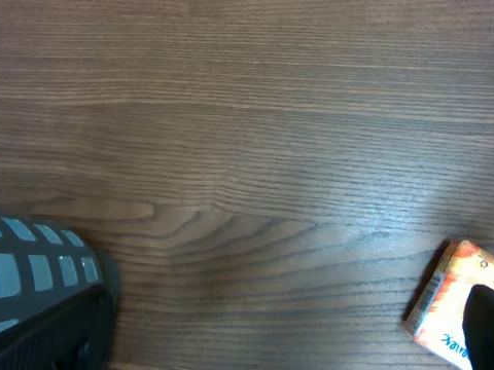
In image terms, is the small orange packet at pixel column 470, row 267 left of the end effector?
No

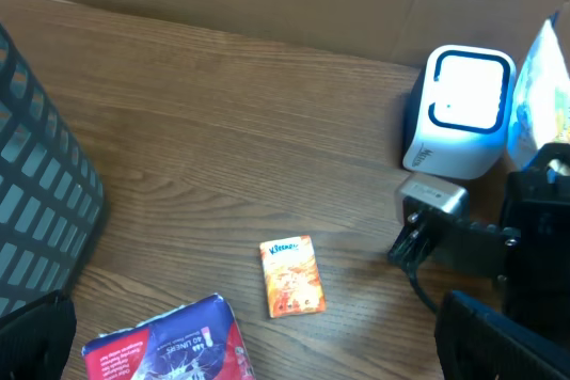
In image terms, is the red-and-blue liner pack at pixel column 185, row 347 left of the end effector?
Yes

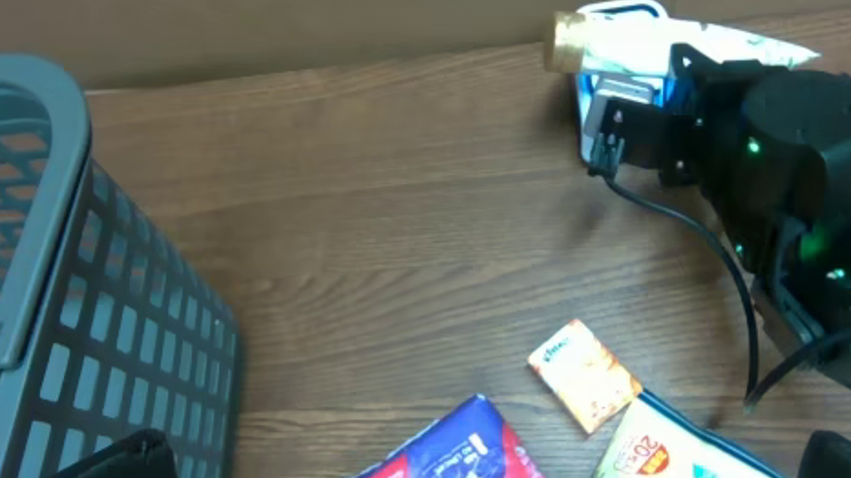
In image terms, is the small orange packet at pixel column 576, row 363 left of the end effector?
No

